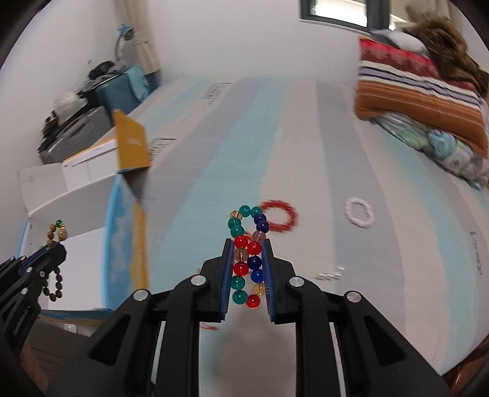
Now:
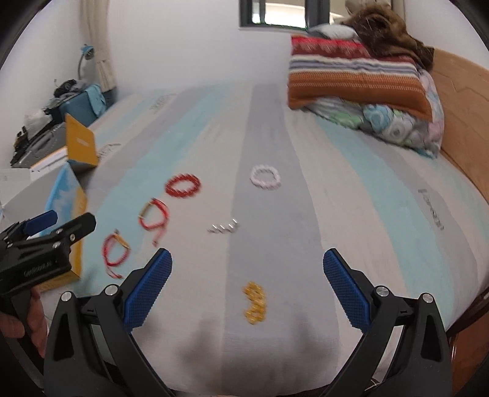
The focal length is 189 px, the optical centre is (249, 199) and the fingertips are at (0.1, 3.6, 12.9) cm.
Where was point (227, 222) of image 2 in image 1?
[333, 269]
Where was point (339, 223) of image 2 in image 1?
[418, 270]
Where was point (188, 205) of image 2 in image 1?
[288, 242]
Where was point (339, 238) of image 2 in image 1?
[419, 287]
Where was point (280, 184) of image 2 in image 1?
[374, 223]
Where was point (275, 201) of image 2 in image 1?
[371, 243]
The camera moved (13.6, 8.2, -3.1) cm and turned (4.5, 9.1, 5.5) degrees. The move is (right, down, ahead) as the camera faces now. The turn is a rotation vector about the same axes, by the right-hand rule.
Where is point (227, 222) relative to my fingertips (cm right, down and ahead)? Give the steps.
Same point in image 1: (333, 269)
Lens distortion: too large to triangulate
Depth by eye ≈ 30.8 cm
Right of the camera = (x - centre x) × depth / focal length = (227 - 249) × 30.8 / 189 = -3.6 cm
Down from the camera = (y - centre y) × depth / focal length = (222 - 199) × 30.8 / 189 = 3.7 cm
Offset = (right, down, depth) - fingertips = (-3.6, 3.7, 30.8) - (0.1, 3.6, 12.9) = (-3.7, 0.1, 17.9) cm
If I closed now, would that point be between the fingertips? no
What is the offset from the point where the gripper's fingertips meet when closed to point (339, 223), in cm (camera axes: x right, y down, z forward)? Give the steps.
Same point in image 1: (418, 270)
Lens distortion: too large to triangulate
Depth by eye ≈ 30.6 cm
Right of the camera ≈ 15.9 cm
Down from the camera ≈ 4.3 cm
Offset = (right, down, depth) - fingertips = (15.9, 4.3, 30.6) - (0.1, 3.6, 12.9) = (15.8, 0.7, 17.7) cm
If I closed now, would that point be between the fingertips? no
